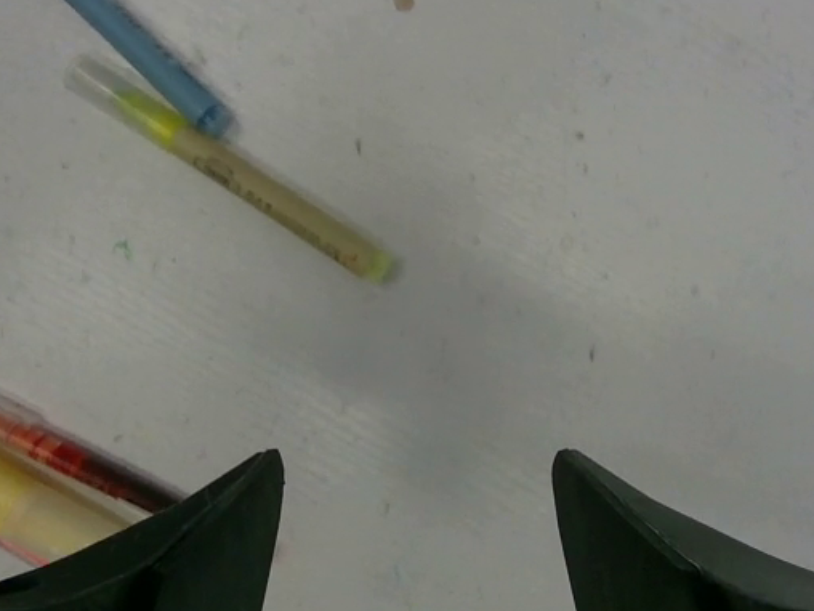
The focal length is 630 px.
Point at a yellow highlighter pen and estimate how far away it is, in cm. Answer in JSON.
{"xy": [93, 79], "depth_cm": 20.6}
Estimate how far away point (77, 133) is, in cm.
21.0
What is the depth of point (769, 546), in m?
0.233
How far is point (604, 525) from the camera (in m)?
0.110
